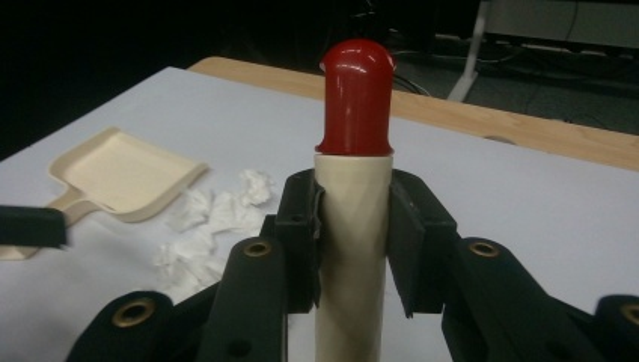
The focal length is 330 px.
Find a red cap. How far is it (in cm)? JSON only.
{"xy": [357, 98], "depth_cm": 8.5}
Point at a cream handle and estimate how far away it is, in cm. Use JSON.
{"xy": [354, 264], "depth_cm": 9.1}
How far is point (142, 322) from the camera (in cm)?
5.5
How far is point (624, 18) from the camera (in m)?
1.194
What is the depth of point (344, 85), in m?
0.085
